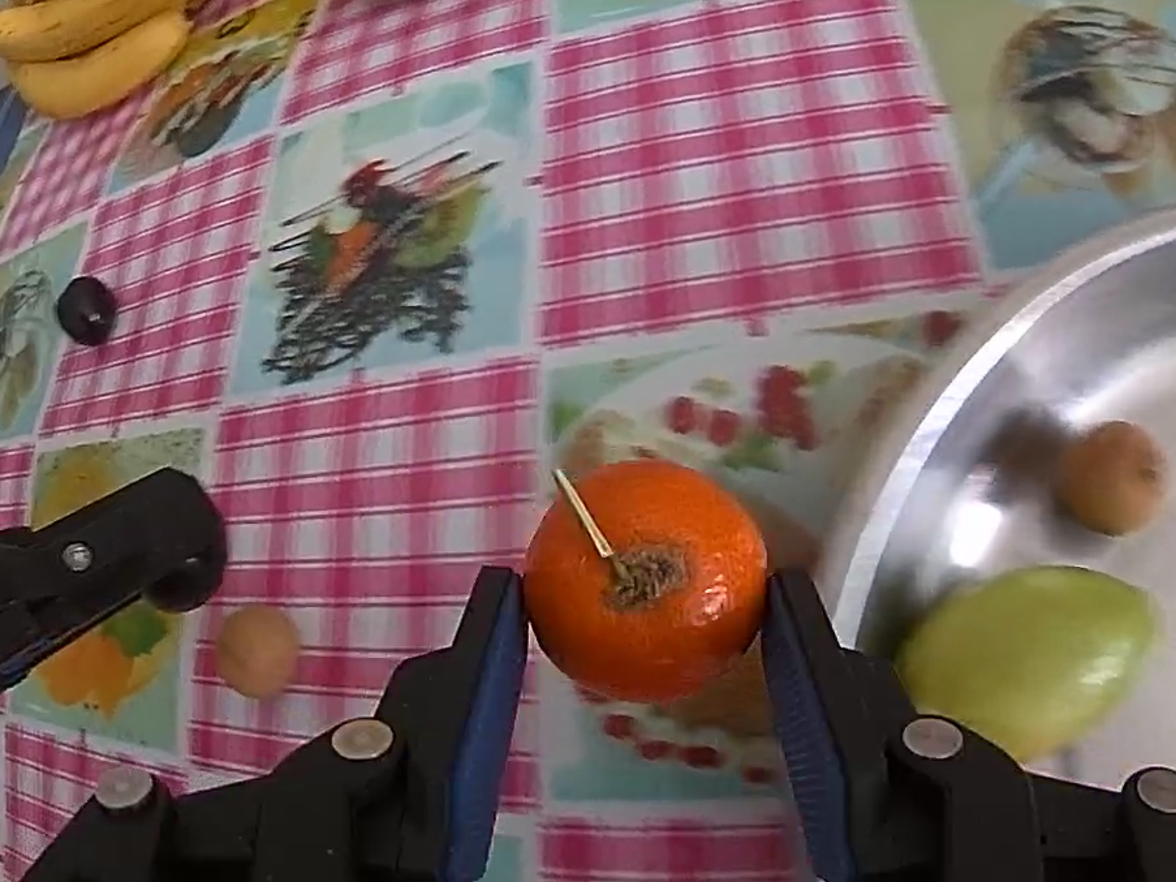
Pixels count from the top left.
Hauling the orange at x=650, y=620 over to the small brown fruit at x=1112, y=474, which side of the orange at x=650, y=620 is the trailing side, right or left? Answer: Left
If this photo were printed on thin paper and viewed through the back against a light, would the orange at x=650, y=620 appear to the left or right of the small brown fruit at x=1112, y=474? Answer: Right
